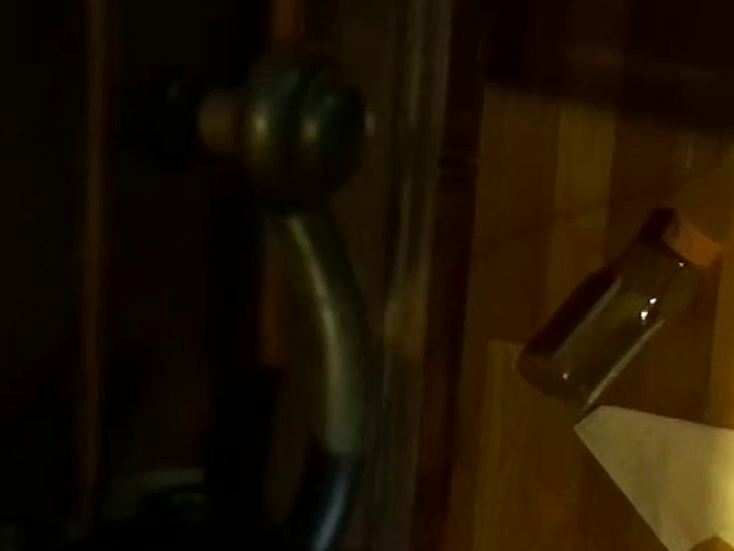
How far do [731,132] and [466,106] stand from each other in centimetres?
22.9

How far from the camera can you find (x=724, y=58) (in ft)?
2.861

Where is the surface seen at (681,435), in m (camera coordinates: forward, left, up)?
(0.920, -0.280, -0.144)

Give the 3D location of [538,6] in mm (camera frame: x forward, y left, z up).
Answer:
(943, -155, 243)

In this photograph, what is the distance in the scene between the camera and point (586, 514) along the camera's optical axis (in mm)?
973

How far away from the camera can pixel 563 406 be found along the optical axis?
971mm

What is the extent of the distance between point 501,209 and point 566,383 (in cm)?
17.5

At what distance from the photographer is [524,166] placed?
96.6 centimetres

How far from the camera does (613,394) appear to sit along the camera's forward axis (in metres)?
0.948

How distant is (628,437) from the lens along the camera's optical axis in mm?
943

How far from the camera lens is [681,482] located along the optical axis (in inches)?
36.40

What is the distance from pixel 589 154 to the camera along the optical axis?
936mm
